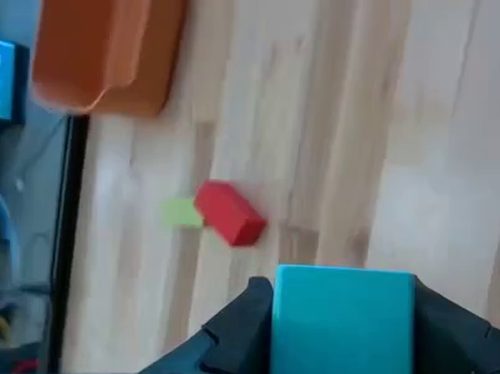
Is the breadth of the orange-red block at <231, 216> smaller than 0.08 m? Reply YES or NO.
YES
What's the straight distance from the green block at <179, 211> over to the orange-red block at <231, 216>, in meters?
Roughly 0.082 m
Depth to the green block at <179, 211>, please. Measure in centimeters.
Roughly 40.1 cm
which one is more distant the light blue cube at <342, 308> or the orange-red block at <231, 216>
The orange-red block
